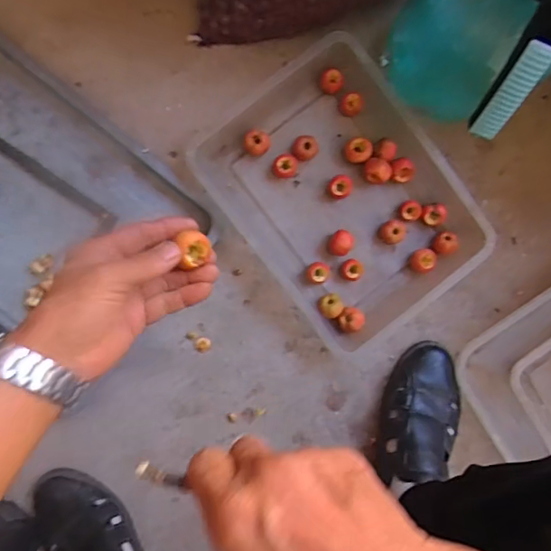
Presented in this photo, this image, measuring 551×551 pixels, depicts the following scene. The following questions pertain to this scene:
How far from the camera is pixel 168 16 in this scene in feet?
1.97

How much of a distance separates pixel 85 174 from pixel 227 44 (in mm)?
230

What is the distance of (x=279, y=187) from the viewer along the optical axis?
63.0 cm

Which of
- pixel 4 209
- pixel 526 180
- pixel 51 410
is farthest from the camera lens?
pixel 526 180

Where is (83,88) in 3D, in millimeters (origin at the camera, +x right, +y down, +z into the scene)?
(-225, -220, 597)

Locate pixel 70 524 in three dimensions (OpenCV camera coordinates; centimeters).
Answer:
(-23.5, 28.4, 58.1)

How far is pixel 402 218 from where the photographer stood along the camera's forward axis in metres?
0.63

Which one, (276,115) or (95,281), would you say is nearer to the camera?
(95,281)

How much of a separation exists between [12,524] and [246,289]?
1.282 feet

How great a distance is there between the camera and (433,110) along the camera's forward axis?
0.61 meters

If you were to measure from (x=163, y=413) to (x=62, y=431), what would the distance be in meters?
0.12

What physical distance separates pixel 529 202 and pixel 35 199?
0.62 m

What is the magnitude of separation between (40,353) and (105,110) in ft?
1.27

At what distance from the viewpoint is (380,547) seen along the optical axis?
0.654ft

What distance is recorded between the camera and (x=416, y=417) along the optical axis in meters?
0.62

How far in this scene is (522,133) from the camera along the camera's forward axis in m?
0.64

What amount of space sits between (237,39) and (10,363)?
0.46 metres

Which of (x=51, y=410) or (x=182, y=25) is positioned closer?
(x=51, y=410)

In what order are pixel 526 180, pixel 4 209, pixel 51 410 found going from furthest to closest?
1. pixel 526 180
2. pixel 4 209
3. pixel 51 410

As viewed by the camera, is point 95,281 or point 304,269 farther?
point 304,269

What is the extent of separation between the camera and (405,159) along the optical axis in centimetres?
61.0

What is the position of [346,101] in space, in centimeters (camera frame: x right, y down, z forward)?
(8.6, -21.0, 61.4)

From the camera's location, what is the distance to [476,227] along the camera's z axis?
24.30 inches
